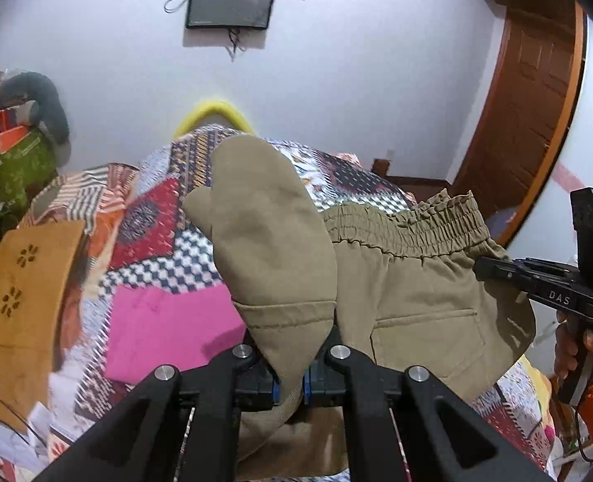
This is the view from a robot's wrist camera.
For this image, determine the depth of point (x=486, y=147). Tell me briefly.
The depth is 5.3 ft.
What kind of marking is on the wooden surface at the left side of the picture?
It has dark paw-print shapes on it.
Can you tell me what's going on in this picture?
Black robotic grippers are handling a khaki garment with an elastic waistband above a bed with a patchwork-patterned cover, with a pink cloth lying nearby.
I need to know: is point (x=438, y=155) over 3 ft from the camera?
yes
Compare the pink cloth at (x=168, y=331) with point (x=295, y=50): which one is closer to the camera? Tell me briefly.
It's the pink cloth at (x=168, y=331).
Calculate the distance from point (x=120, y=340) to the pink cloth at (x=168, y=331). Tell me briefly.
I'd say 0.2 ft.
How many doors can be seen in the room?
Just one
